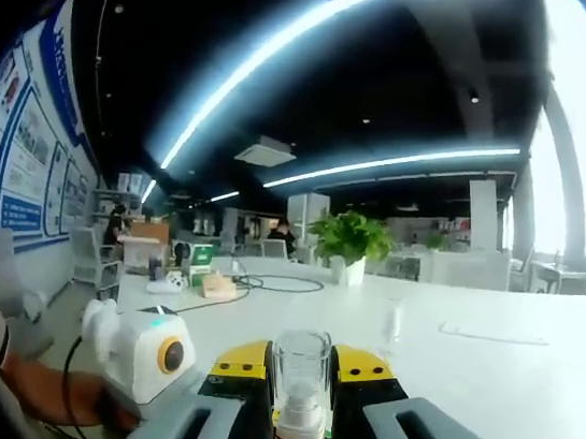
> Which is farther out, point (183, 229) or point (165, 273)? Reply in plain English.
I think point (183, 229).
> Which is farther out, point (354, 170) or point (302, 220)? Reply in plain English.
I think point (302, 220).
> Which is farther out, point (189, 191) or point (438, 193)? Reply in plain English.
I think point (189, 191).
> I want to know how far point (220, 137) is from the camera. Reply in plain English.
Close to 3.58 m.
> what's the real distance point (183, 229) to point (354, 170)
Reply in plain English.
I get 4.33 m.
